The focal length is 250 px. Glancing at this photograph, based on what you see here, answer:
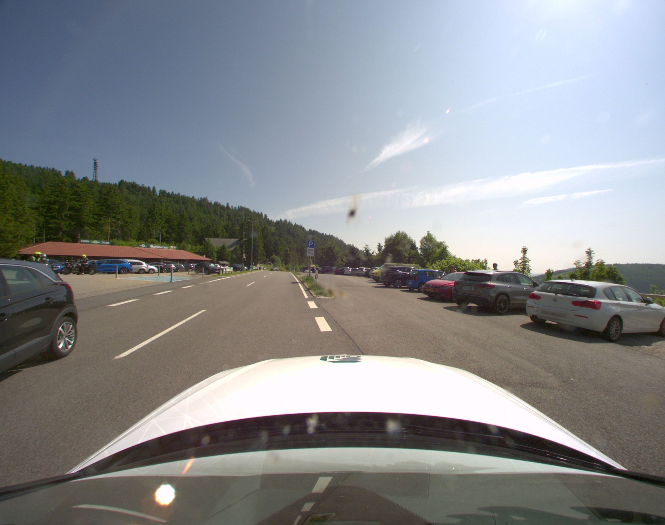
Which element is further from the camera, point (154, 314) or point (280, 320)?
point (154, 314)

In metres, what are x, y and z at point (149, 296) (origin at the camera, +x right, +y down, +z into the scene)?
(-8.29, 1.57, 10.97)

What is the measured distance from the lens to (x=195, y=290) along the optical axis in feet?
45.4

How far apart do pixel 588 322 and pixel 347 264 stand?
57960 mm

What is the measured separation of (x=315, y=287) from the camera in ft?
45.4

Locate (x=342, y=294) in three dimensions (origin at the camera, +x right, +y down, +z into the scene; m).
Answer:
(0.26, 1.72, 13.06)

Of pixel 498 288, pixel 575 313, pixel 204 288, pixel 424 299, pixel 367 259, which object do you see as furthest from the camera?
pixel 367 259

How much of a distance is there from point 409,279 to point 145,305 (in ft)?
45.1

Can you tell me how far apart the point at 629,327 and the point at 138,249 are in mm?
87863

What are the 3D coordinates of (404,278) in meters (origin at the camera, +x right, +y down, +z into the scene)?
(4.95, 1.22, 18.18)

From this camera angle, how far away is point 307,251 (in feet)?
65.1

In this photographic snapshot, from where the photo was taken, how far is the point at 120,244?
240ft

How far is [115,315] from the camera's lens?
7.25m

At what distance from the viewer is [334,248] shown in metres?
72.7

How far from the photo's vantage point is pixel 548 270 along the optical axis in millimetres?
18055

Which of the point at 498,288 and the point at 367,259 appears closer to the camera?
the point at 498,288

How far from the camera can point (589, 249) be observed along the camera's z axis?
14.6 metres

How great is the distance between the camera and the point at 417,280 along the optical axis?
15.7 metres

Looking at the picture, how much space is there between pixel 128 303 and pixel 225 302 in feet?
11.6

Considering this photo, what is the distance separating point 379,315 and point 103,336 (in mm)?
6623

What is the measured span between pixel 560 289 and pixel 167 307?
1227 cm

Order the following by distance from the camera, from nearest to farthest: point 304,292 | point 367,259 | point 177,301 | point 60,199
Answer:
point 177,301 < point 304,292 < point 367,259 < point 60,199

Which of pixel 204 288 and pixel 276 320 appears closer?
pixel 276 320
